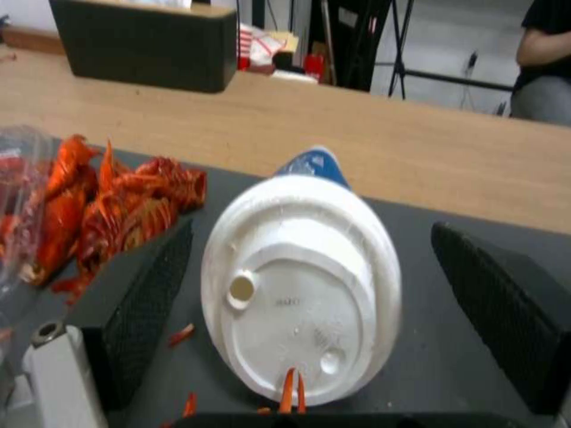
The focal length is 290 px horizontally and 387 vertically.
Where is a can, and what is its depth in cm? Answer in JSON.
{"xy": [300, 281], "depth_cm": 10.8}
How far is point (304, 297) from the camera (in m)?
0.111
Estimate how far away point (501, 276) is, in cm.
8.5
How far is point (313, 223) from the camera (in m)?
0.108
